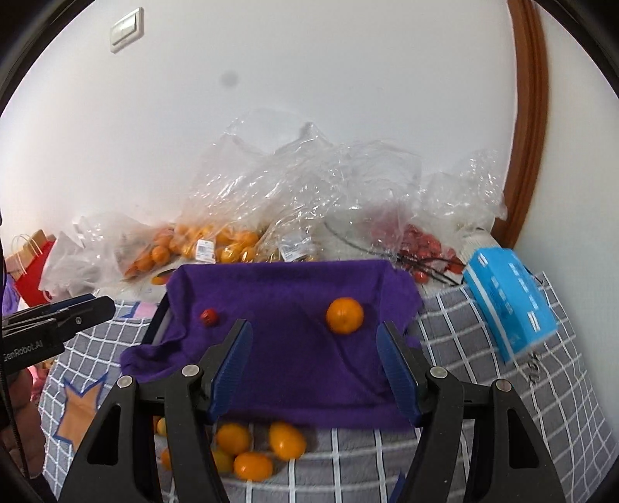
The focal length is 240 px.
To keep a tool well away from the small red fruit at [209, 317], on which side of the glossy orange at [344, 313] should it wait, left or right in the image?
right

If the robot pushed the small red fruit at [209, 317] sideways toward the glossy orange at [344, 313], would it push to the left or right, as seen by the camera?
right

